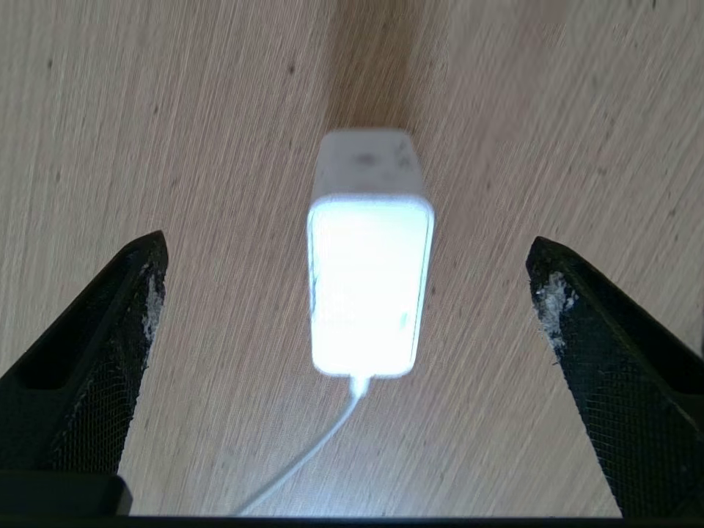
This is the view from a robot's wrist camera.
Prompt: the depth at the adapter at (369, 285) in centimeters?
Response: 10.8 centimeters

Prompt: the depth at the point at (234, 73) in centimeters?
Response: 14.9 centimeters

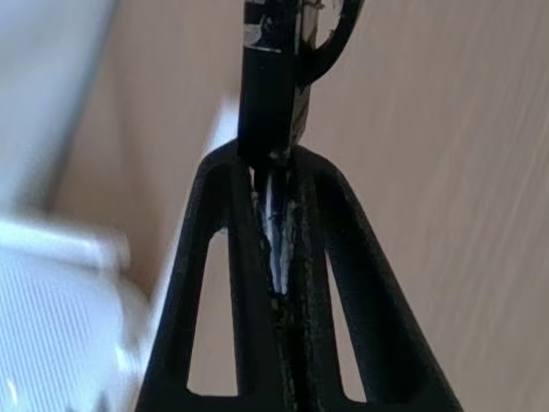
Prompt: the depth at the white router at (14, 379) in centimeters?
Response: 46.6 centimeters

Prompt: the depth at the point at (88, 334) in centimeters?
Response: 44.1 centimeters

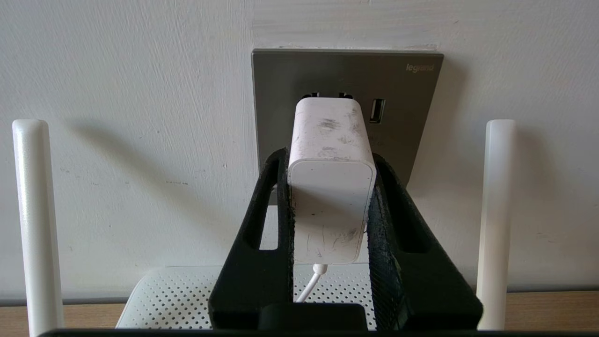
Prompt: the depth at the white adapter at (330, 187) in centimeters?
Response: 10.5 centimeters

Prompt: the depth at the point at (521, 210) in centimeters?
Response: 21.2 centimeters

